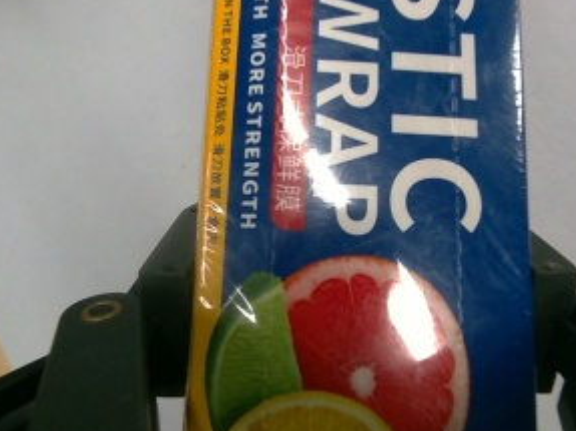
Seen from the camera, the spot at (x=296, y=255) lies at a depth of 7.0 cm.
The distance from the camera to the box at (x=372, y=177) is 7.2 cm.
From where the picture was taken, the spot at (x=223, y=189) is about 7.4 cm away.
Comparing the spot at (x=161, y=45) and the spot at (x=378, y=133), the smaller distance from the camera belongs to the spot at (x=378, y=133).
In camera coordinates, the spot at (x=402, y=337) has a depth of 6.7 cm.
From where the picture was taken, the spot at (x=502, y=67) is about 7.4 cm away.
